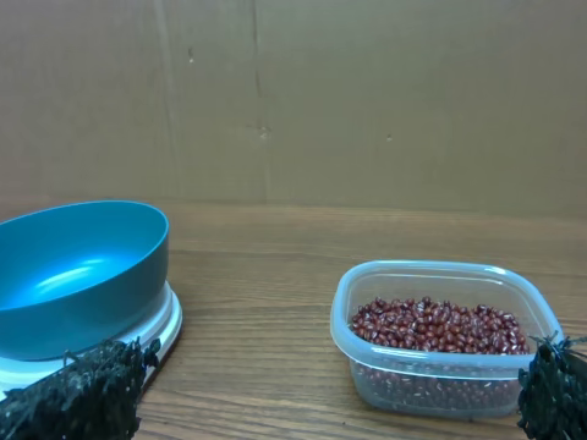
Do I correct left or right to get aligned with the blue bowl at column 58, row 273? Answer in JSON. -> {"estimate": "left"}
What's the remaining forward stroke to the blue bowl, in mm? Answer in JSON. -> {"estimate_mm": 246}
